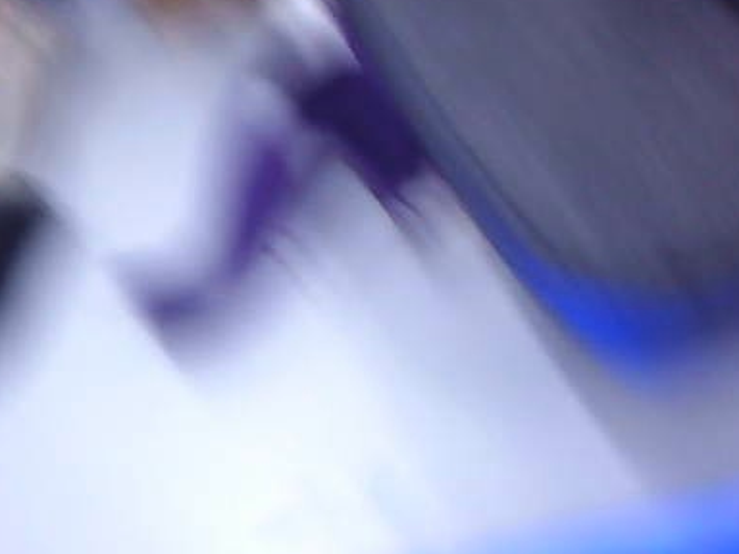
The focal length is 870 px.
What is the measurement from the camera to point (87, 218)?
475 millimetres

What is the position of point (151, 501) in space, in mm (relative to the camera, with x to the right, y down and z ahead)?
(-79, 82, 313)

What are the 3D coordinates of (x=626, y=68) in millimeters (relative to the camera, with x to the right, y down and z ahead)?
(87, -72, 311)

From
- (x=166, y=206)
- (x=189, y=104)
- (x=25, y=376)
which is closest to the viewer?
(x=25, y=376)

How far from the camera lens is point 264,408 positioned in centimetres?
33.4

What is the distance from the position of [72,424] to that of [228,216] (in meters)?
0.136

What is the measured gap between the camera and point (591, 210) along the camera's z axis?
0.271 m

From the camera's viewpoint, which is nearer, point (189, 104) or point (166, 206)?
point (166, 206)

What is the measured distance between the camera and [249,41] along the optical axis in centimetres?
58.3

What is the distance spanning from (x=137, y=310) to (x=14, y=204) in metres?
0.127

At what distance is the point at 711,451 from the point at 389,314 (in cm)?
12.9

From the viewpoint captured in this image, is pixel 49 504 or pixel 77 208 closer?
pixel 49 504

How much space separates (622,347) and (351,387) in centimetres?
11.8

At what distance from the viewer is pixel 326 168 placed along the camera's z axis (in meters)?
0.412

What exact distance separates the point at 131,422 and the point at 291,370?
0.068 metres

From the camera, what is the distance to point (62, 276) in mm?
439

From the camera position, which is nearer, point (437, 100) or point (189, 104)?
point (437, 100)

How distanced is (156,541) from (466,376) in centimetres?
12.5

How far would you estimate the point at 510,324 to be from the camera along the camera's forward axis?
0.338 meters

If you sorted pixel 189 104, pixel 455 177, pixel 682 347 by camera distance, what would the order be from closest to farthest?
pixel 682 347 → pixel 455 177 → pixel 189 104

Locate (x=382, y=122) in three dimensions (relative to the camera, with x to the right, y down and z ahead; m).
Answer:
(0.005, -0.066, 0.374)

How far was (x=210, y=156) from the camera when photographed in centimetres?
49.3

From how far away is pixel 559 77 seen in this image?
31.7 cm
